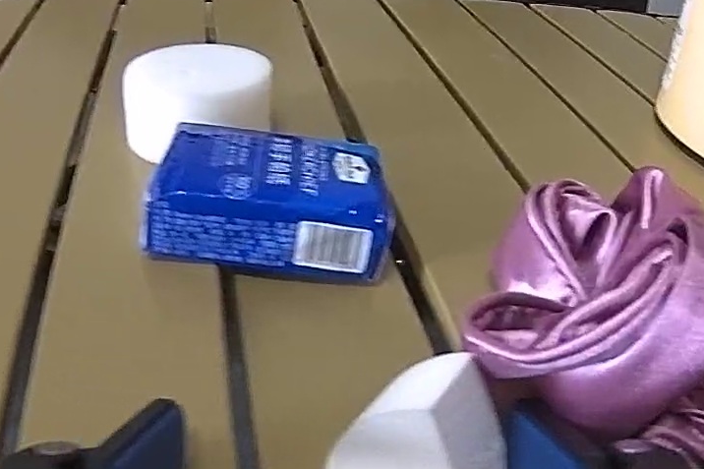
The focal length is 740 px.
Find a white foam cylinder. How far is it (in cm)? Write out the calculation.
Position in the image: (178, 83)
Opposite edges: (125, 115), (271, 71)
Apparent size = sqrt((271 - 125)**2 + (115 - 71)**2) = 152 px
True size ~ 6.0 cm
Depth = focal length * true size / apparent size = 740 * 6.0 / 152 = 29.2 cm
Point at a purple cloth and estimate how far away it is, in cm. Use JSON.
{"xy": [620, 310], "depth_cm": 12.3}
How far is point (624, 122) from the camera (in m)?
0.351
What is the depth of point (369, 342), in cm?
20.4
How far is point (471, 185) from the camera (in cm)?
28.3
